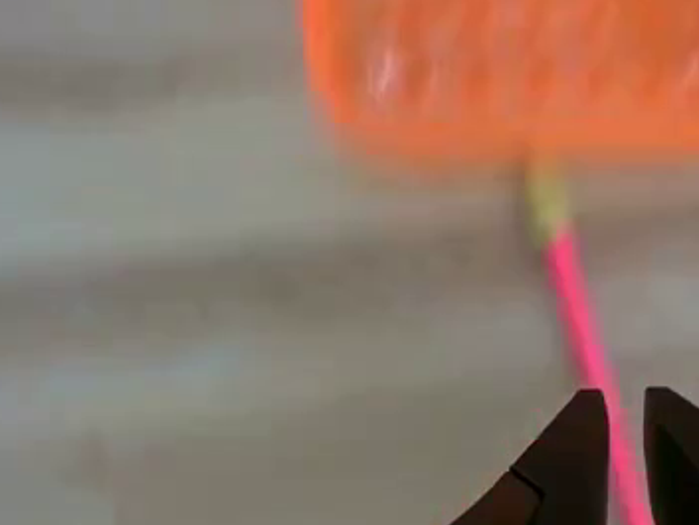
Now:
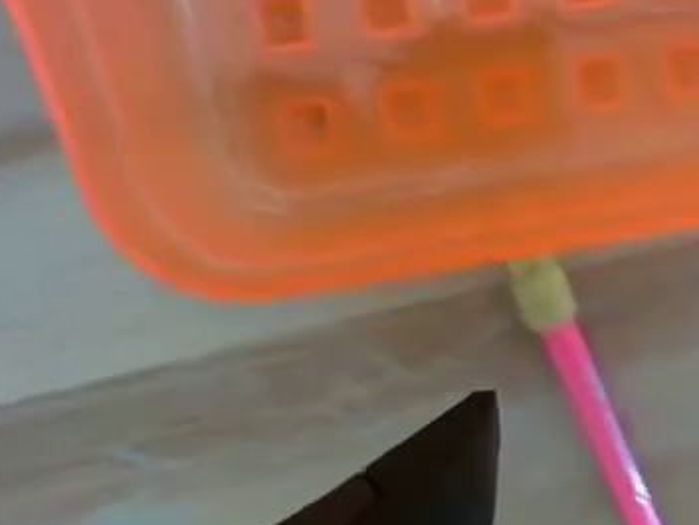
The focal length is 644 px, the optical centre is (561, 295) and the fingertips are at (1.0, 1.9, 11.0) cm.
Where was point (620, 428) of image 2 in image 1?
[594, 327]
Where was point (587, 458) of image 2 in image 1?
[566, 345]
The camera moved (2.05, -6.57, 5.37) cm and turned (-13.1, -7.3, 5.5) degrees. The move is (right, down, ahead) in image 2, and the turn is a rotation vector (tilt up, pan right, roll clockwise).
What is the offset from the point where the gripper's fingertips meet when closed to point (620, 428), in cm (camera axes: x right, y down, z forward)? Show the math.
In image 1: (594, 327)
Lens distortion: small
Corrected for the turn = (594, 327) rotated by (13.1, 7.3, -5.5) degrees = (674, 170)
Parallax in y = 170 − 428 = -258 px
Pixels from centre = 170 − 295 = -125 px
Depth = (focal length × move down − pixels from centre × move ahead) ÷ parallax = (644 × (-6.57) − (-125) × 5.37) ÷ (-258) = (-4231.08 − (-671.25)) ÷ (-258) = -3559.83 ÷ (-258) = 13.8 cm
Right of the camera = (x − centre x) × depth ÷ focal length = (620 − 561) × 13.8 ÷ 644 = 1.3 cm
Down from the camera = (y − centre y) × depth ÷ focal length = (428 − 295) × 13.8 ÷ 644 = 2.9 cm
From the fingertips = (right, down, depth) − fingertips = (1.3, 2.9, 13.8) − (1.0, 1.9, 11.0) = (0.3, 1.0, 2.8) cm
Between the fingers? no
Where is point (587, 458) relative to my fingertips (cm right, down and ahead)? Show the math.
In image 1: (566, 345)
Lens distortion: small
Corrected for the turn = (566, 345) rotated by (13.1, 7.3, -5.5) degrees = (647, 192)
Parallax in y = 192 − 458 = -266 px
Pixels from centre = 192 − 295 = -103 px
Depth = (focal length × move down − pixels from centre × move ahead) ÷ parallax = (644 × (-6.57) − (-103) × 5.37) ÷ (-266) = (-4231.08 − (-553.11)) ÷ (-266) = -3677.97 ÷ (-266) = 13.8 cm
Right of the camera = (x − centre x) × depth ÷ focal length = (587 − 561) × 13.8 ÷ 644 = 0.6 cm
Down from the camera = (y − centre y) × depth ÷ focal length = (458 − 295) × 13.8 ÷ 644 = 3.5 cm
From the fingertips = (right, down, depth) − fingertips = (0.6, 3.5, 13.8) − (1.0, 1.9, 11.0) = (-0.4, 1.6, 2.8) cm
Between the fingers? no
